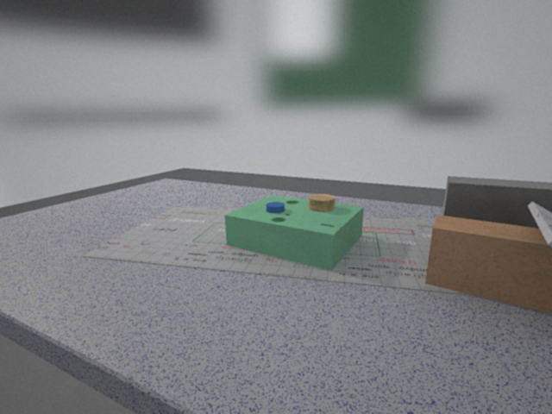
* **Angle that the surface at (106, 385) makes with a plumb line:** 0°
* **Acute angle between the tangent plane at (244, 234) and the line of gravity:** 0°
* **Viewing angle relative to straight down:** 74°
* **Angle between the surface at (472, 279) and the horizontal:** 90°
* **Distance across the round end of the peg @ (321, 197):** 4 centimetres
